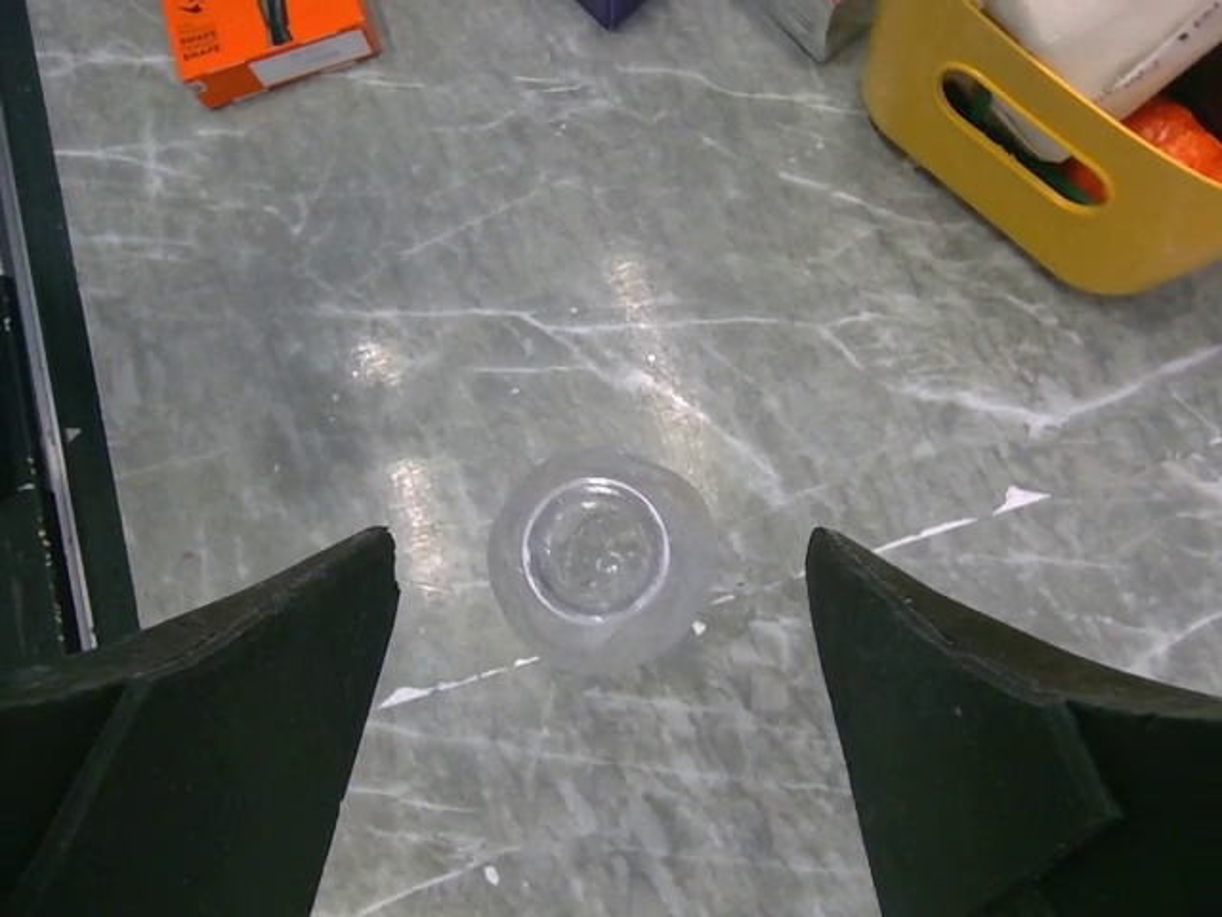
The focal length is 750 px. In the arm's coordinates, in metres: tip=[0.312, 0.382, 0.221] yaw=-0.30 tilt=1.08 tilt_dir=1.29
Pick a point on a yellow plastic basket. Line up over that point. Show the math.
Yellow plastic basket: at (1156, 230)
Where the gripper would land: (632, 583)
Offset right in the picture ≈ 0.204 m
Offset up in the picture ≈ 0.130 m
Picture right, in the arm's axes = (cos(yaw), sin(yaw)) = (cos(-0.30), sin(-0.30)) = (0.955, -0.296)
Picture up, in the arm's axes = (-sin(yaw), cos(yaw)) = (0.296, 0.955)
Move = offset right × picture right + offset up × picture up = 0.204 × (0.955, -0.296) + 0.130 × (0.296, 0.955) = (0.233, 0.064) m
Target = tip + move = (0.312, 0.382) + (0.233, 0.064) = (0.545, 0.446) m
Distance to move = √(0.233² + 0.064²) = 0.242 m
Lined up already (within 0.02 m)? 0.242 ≥ 0.02, so no
